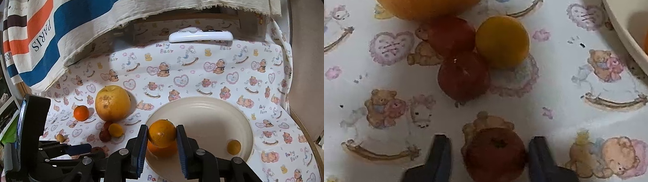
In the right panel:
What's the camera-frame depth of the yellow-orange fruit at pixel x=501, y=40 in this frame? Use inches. Depth: 5.9 inches.
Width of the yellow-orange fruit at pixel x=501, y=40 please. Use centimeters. Maybe 2.8 centimeters.
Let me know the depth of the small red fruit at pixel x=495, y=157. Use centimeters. It's 11.6 centimeters away.
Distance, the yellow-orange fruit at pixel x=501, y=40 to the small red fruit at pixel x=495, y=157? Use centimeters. About 6.2 centimeters, straight-line.
